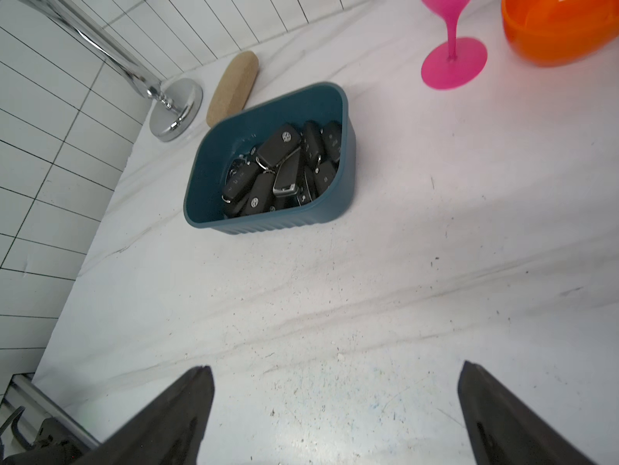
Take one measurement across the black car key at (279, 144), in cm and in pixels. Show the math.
Physical size ≈ 6.7 cm
Endpoints: (260, 164), (295, 129)
Apparent size = √((295 - 260)² + (164 - 129)²) = 49 px
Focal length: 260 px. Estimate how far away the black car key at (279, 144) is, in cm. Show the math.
Depth = focal length × physical size / apparent size = 260 × 6.7 / 49 = 35.6 cm
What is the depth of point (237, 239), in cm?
39.2
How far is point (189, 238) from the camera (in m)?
0.441
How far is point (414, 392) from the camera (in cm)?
23.4
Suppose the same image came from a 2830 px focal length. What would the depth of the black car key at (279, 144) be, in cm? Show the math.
Depth = focal length × physical size / apparent size = 2830 × 6.7 / 49 = 387.0 cm
